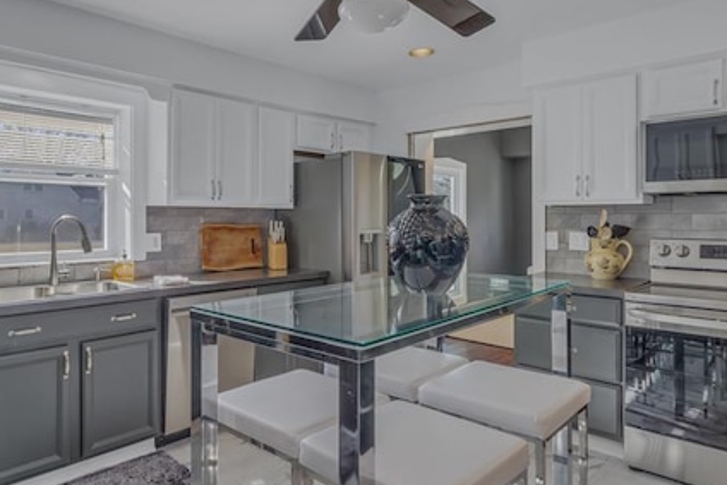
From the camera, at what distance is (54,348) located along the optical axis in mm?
2413

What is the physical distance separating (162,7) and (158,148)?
88 centimetres

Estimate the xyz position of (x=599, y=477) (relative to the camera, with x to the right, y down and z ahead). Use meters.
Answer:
(1.19, 1.20, 2.84)

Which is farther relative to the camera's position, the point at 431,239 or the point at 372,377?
the point at 431,239

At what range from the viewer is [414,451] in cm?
136

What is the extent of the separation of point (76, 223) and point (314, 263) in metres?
1.65

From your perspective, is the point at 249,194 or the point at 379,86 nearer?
the point at 249,194

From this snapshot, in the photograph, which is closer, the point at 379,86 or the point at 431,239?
the point at 431,239

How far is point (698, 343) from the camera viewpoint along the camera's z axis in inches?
107

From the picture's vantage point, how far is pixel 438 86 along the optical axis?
170 inches

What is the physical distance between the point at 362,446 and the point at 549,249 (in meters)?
2.91

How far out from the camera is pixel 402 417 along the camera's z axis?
157 cm

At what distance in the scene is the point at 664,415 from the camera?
281 cm

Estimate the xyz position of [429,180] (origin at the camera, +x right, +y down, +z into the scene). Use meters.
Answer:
(0.58, -0.56, 4.81)

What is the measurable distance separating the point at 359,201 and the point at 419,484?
2.70m

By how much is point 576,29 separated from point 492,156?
3165 millimetres

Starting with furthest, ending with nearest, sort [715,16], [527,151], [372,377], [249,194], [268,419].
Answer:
[527,151] → [249,194] → [715,16] → [268,419] → [372,377]

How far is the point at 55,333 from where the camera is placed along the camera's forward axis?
7.95ft

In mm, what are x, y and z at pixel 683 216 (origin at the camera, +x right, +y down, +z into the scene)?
(1860, -154, 3262)

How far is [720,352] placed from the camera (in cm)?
266

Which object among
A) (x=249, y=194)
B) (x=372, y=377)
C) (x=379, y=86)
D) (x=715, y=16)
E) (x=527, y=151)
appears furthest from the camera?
(x=527, y=151)

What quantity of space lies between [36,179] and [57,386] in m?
1.27

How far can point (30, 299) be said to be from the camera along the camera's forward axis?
254 cm
